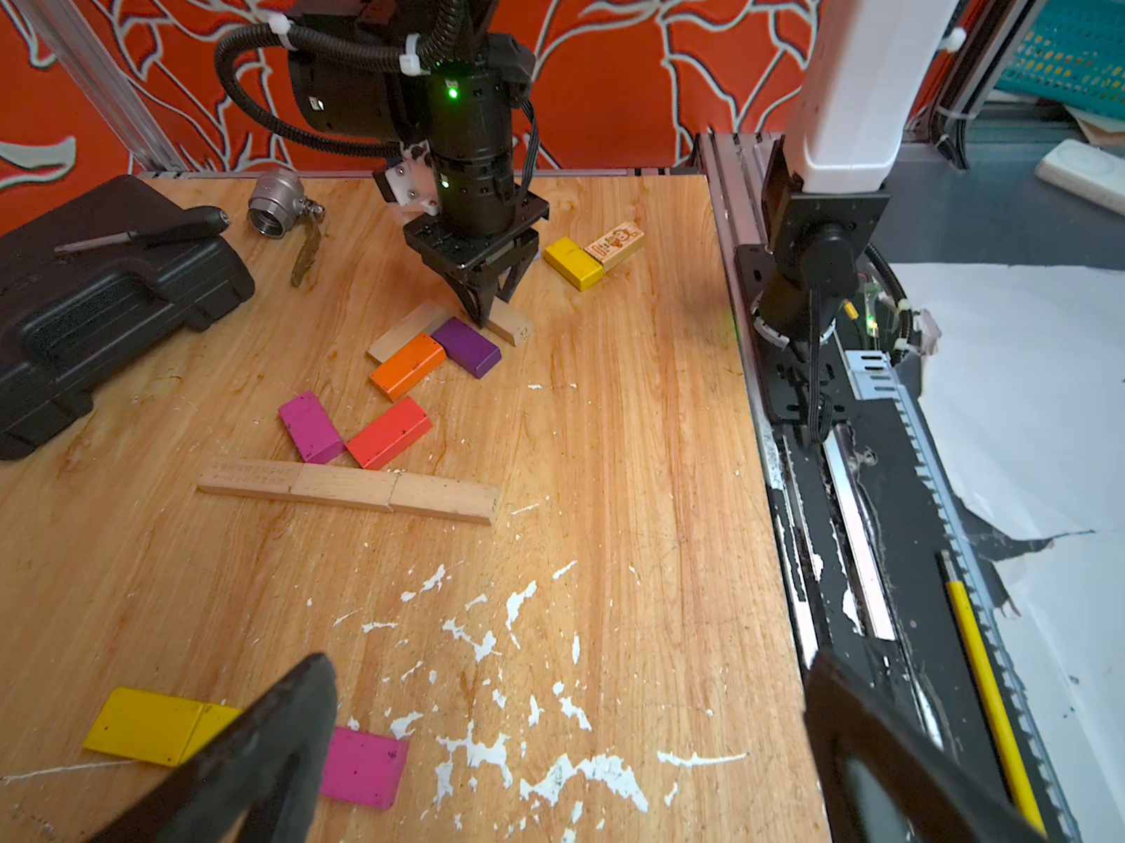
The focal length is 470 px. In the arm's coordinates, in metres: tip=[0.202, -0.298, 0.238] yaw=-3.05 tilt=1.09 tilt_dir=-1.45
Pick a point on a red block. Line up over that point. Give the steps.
Red block: at (404, 423)
Going straight down, the gripper lands at: (592, 733)
Error right in the image ~ -0.144 m
Error up in the image ~ 0.195 m
Image right, in the arm's axes = (cos(yaw), sin(yaw)) = (cos(-3.05), sin(-3.05)) = (-0.996, -0.091)
Image up, in the arm's axes = (-sin(yaw), cos(yaw)) = (0.091, -0.996)
Move = error right * image right + error up * image up = -0.144 * (-0.996, -0.091) + 0.195 * (0.091, -0.996) = (0.161, -0.181) m
Goal = tip + move = (0.202, -0.298) + (0.161, -0.181) = (0.363, -0.479) m
Length of the move = sqrt(0.161**2 + (-0.181)**2) = 0.242 m
Already lined up (within 0.02 m)? 0.242 >= 0.02, so no
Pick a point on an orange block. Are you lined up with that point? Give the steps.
Orange block: at (418, 358)
Going straight down, the gripper lands at: (592, 733)
Error right in the image ~ -0.144 m
Error up in the image ~ 0.258 m
Image right, in the arm's axes = (cos(yaw), sin(yaw)) = (cos(-3.05), sin(-3.05)) = (-0.996, -0.091)
Image up, in the arm's axes = (-sin(yaw), cos(yaw)) = (0.091, -0.996)
Move = error right * image right + error up * image up = -0.144 * (-0.996, -0.091) + 0.258 * (0.091, -0.996) = (0.167, -0.244) m
Goal = tip + move = (0.202, -0.298) + (0.167, -0.244) = (0.369, -0.542) m
Length of the move = sqrt(0.167**2 + (-0.244)**2) = 0.296 m
Lined up (within 0.02 m)? 0.296 >= 0.02, so no
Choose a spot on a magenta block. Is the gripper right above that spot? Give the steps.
Magenta block: at (367, 759)
Going straight down, the gripper lands at: (592, 733)
Error right in the image ~ -0.125 m
Error up in the image ~ -0.012 m
Image right, in the arm's axes = (cos(yaw), sin(yaw)) = (cos(-3.05), sin(-3.05)) = (-0.996, -0.091)
Image up, in the arm's axes = (-sin(yaw), cos(yaw)) = (0.091, -0.996)
Move = error right * image right + error up * image up = -0.125 * (-0.996, -0.091) + (-0.012) * (0.091, -0.996) = (0.123, 0.023) m
Goal = tip + move = (0.202, -0.298) + (0.123, 0.023) = (0.325, -0.275) m
Length of the move = sqrt(0.123**2 + 0.023**2) = 0.125 m
Lined up (within 0.02 m)? 0.125 >= 0.02, so no
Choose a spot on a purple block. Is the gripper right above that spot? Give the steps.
Purple block: at (470, 349)
Going straight down, the gripper lands at: (592, 733)
Error right in the image ~ -0.099 m
Error up in the image ~ 0.266 m
Image right, in the arm's axes = (cos(yaw), sin(yaw)) = (cos(-3.05), sin(-3.05)) = (-0.996, -0.091)
Image up, in the arm's axes = (-sin(yaw), cos(yaw)) = (0.091, -0.996)
Move = error right * image right + error up * image up = -0.099 * (-0.996, -0.091) + 0.266 * (0.091, -0.996) = (0.123, -0.256) m
Goal = tip + move = (0.202, -0.298) + (0.123, -0.256) = (0.325, -0.554) m
Length of the move = sqrt(0.123**2 + (-0.256)**2) = 0.284 m
Lined up (within 0.02 m)? 0.284 >= 0.02, so no
